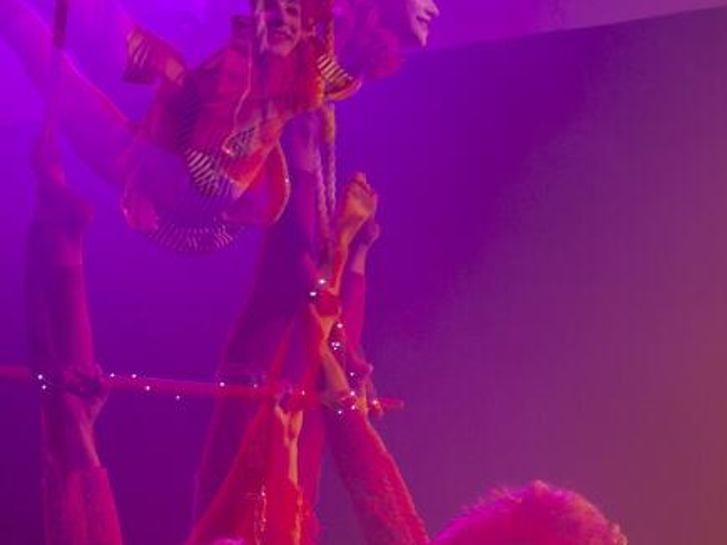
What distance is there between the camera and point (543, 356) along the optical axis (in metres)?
5.54

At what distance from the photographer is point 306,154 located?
3604 millimetres

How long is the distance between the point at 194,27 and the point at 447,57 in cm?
204

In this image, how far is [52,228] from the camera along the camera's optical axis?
3.38m

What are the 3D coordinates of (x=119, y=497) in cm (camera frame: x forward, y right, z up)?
(570, -89, -82)

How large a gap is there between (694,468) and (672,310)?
0.57 metres

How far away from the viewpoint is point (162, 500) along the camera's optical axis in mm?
5678

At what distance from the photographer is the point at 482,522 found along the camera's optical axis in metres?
3.71

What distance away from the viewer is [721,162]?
5613 mm

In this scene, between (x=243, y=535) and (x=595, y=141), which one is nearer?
(x=243, y=535)

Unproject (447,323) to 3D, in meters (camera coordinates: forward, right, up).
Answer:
(5.63, 0.30, -0.18)

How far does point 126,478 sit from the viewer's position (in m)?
5.72

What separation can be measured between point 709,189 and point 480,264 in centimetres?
87

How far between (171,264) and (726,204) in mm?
2104

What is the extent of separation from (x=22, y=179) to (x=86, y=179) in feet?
0.83

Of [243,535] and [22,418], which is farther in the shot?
[22,418]

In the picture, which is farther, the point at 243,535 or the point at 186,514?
the point at 186,514

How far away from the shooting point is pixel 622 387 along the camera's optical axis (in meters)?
5.45

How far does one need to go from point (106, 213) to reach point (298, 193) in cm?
267

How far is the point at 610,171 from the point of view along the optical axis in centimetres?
568

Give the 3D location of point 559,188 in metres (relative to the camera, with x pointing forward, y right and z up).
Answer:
(5.70, 0.72, 0.31)
